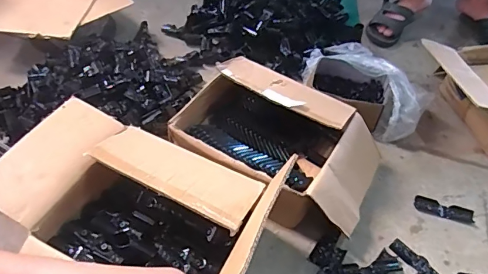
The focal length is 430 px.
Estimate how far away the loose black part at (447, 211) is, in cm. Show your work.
Opposite edges: (413, 201), (472, 218)
Real span ≈ 13.7 cm
Span in pixels = √((472 - 413)² + (218 - 201)²) = 61 px
Depth = focal length · real span / span in pixels = 430 · 13.7 / 61 = 96.6 cm
